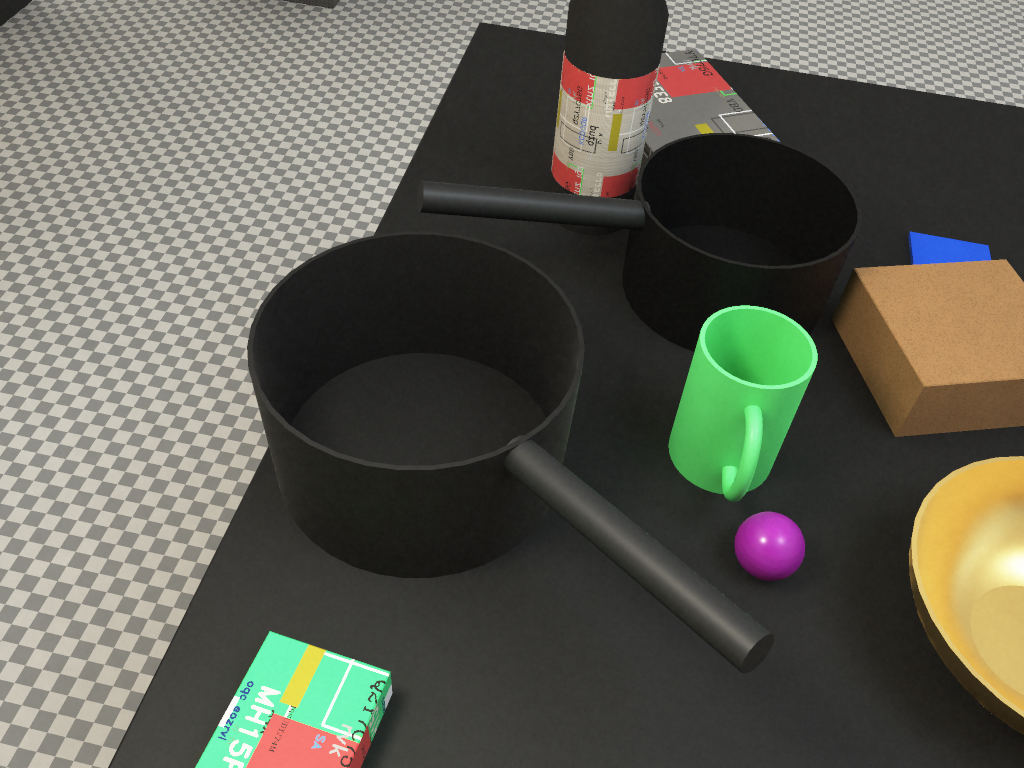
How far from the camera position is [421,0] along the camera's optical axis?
262.1 centimetres

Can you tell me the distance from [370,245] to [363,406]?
0.117 meters

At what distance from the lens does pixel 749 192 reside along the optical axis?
79.9 centimetres

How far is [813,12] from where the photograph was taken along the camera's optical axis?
106.80 inches

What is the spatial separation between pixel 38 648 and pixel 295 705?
97.3 centimetres

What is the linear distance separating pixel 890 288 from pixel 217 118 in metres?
1.839

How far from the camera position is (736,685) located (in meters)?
0.544

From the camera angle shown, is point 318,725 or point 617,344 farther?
point 617,344

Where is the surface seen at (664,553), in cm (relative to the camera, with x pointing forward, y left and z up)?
(44.4, -7.3, -8.1)

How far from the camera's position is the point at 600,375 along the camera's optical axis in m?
0.704

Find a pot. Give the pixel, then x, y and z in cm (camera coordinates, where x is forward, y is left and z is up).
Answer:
(442, 393), at (67.7, 5.0, -0.7)

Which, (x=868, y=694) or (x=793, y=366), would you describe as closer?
(x=868, y=694)

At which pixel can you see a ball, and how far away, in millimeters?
(769, 546), 564 millimeters

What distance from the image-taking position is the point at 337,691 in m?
0.497

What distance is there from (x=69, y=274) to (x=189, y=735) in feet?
4.918

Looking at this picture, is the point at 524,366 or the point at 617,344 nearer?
the point at 524,366

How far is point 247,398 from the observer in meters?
1.602

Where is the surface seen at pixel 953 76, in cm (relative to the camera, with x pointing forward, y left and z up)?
(250.6, -118.6, 82.6)

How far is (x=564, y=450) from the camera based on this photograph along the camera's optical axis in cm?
59.4
